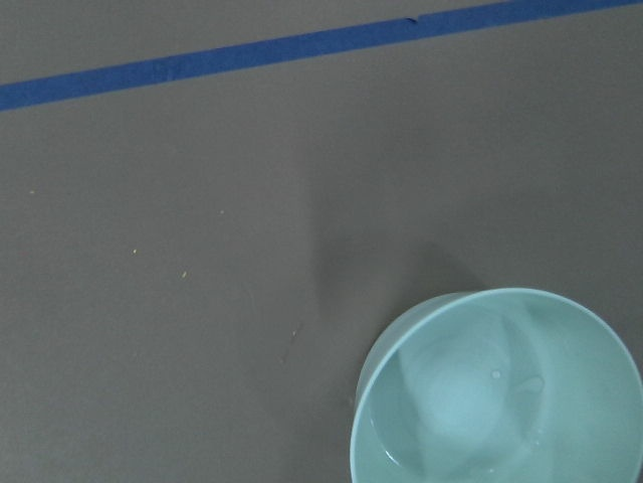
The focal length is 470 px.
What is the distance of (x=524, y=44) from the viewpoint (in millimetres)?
214

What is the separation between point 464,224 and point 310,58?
0.336ft

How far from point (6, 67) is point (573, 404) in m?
0.28

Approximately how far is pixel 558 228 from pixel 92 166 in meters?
0.21

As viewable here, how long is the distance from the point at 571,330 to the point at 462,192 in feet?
0.25

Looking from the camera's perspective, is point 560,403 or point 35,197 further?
point 560,403

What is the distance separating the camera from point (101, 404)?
0.21 meters

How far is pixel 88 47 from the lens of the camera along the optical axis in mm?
191

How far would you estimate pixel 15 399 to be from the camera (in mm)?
202

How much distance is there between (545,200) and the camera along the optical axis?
0.730 feet

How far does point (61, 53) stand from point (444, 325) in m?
0.20

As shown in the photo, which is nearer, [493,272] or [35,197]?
[35,197]

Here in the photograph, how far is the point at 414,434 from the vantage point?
0.22 m

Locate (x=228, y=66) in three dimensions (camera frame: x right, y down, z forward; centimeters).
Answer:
(-4.0, -7.5, 19.9)

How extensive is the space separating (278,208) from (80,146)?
0.09 meters

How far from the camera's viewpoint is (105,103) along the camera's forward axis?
194 mm

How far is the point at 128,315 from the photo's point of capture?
0.20 m

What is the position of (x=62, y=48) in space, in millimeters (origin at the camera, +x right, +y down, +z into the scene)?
(-106, -80, 190)

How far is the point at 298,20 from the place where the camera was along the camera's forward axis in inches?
7.89

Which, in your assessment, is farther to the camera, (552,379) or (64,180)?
(552,379)

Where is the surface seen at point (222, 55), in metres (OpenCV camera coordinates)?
(-0.042, -0.080, 0.198)
